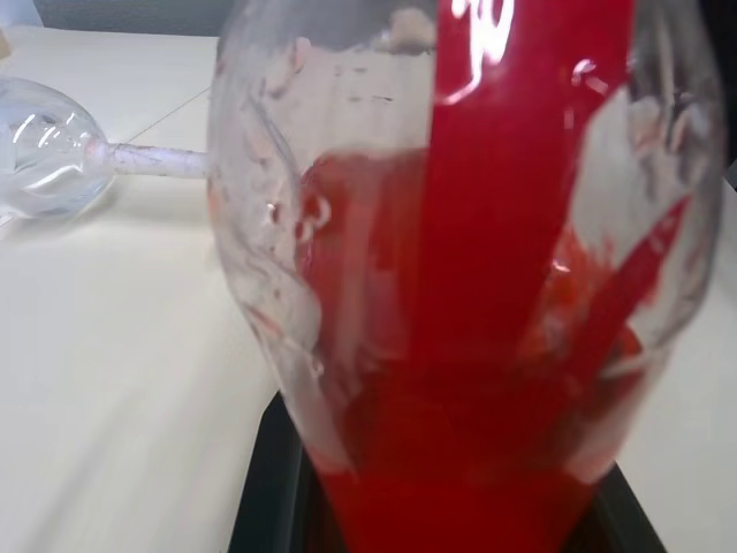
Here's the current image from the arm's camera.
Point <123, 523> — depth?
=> Point <123, 523> sits about 5 in away.
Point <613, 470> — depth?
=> Point <613, 470> sits about 3 in away.
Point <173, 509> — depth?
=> Point <173, 509> sits about 6 in away.
